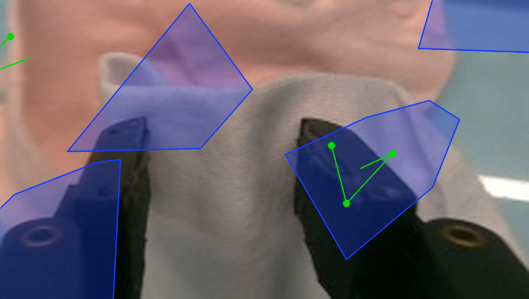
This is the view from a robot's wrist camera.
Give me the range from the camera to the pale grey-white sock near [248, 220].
10.2 cm
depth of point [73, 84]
14.6 cm
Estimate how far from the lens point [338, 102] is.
11.5 cm
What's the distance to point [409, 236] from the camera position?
7.7 cm
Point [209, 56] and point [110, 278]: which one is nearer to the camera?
Point [110, 278]
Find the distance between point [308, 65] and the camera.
15.4 cm
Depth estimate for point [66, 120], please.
14.5 cm
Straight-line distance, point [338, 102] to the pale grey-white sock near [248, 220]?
3.5 cm
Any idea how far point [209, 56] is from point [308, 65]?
3.1 cm
